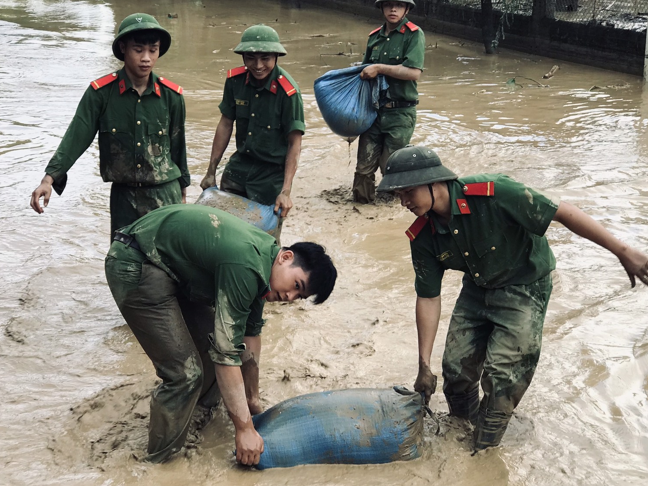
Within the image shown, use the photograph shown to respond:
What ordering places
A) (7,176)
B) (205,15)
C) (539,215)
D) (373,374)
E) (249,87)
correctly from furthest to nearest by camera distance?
1. (205,15)
2. (7,176)
3. (249,87)
4. (373,374)
5. (539,215)

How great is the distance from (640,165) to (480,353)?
4.19 metres

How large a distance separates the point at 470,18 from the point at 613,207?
8422 mm

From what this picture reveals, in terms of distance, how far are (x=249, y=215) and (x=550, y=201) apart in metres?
1.84

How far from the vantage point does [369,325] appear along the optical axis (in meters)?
4.56

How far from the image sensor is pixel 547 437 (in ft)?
11.5

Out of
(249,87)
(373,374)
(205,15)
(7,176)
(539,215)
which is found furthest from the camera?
(205,15)

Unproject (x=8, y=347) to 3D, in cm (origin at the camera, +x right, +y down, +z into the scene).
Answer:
(-162, 54, 426)

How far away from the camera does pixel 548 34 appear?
1233 cm

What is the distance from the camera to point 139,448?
341 cm

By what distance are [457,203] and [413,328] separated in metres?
1.44

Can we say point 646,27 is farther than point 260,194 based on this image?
Yes

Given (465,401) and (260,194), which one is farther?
(260,194)

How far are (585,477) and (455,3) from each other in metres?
12.1

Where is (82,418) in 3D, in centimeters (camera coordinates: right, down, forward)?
(-105, 77, 362)

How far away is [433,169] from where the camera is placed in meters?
3.17

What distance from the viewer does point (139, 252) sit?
3112 mm

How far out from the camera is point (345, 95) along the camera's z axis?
241 inches

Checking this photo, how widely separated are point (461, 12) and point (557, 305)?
10.2 m

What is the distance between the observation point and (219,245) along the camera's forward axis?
2.90 metres

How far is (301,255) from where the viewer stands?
2.93 metres

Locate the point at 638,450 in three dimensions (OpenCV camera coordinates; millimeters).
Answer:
(1251, 827, 3401)
